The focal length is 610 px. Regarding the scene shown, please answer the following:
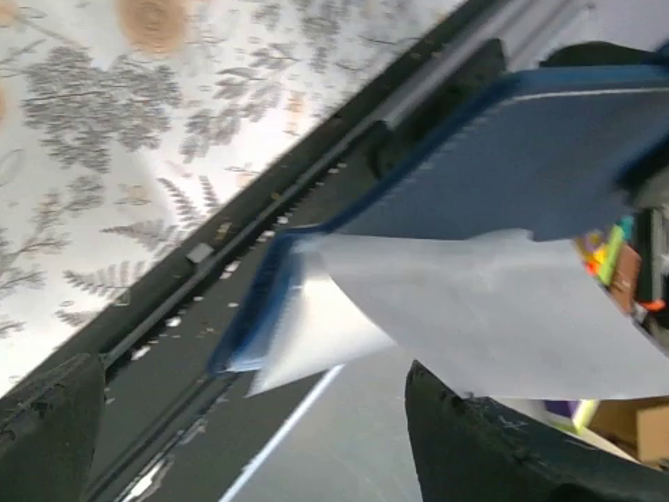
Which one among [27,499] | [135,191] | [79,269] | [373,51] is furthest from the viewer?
[373,51]

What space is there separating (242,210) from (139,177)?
2.98 inches

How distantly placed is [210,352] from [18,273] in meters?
0.13

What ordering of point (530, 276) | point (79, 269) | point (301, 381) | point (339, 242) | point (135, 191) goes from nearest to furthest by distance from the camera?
point (339, 242), point (530, 276), point (79, 269), point (135, 191), point (301, 381)

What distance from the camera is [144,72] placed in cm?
30.5

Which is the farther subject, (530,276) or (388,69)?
(388,69)

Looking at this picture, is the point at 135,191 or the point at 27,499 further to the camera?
the point at 135,191

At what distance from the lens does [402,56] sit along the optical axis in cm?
47.0

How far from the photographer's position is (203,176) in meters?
0.34

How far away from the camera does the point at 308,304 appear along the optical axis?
0.15 metres

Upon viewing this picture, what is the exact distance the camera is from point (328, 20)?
1.328 ft

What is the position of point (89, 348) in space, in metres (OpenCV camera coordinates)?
(-0.127, 0.050, 0.297)

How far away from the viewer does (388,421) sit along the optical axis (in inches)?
19.92

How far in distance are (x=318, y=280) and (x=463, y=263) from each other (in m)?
0.04

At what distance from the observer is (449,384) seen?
0.404 ft

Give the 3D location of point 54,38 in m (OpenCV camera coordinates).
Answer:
(-0.128, -0.097, 0.269)

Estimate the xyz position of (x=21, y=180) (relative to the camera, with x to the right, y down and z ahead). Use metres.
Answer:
(-0.143, -0.032, 0.262)

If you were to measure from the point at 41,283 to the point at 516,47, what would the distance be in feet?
1.61

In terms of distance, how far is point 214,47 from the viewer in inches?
13.30

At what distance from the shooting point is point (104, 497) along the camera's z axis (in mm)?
308

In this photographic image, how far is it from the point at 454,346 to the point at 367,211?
42 mm

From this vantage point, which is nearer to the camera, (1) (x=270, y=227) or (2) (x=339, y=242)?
(2) (x=339, y=242)

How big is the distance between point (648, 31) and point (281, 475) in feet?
2.01
